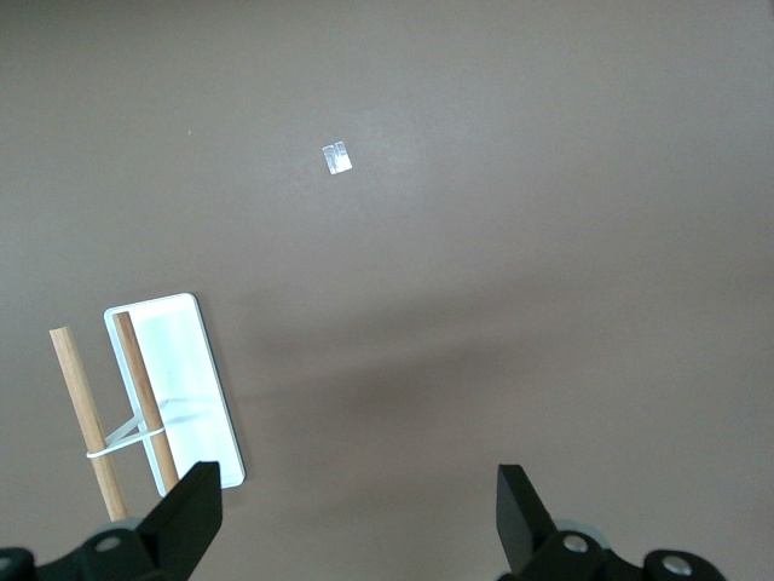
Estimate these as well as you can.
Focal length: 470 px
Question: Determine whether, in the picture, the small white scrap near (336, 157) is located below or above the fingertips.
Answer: above

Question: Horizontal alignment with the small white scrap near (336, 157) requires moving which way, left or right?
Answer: left

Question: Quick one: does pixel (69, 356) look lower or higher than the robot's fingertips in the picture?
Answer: higher

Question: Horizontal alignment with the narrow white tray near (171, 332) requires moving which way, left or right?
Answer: left

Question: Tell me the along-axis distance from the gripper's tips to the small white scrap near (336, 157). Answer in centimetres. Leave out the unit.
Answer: 35.5

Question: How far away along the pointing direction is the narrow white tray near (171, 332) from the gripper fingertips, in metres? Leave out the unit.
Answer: 0.368

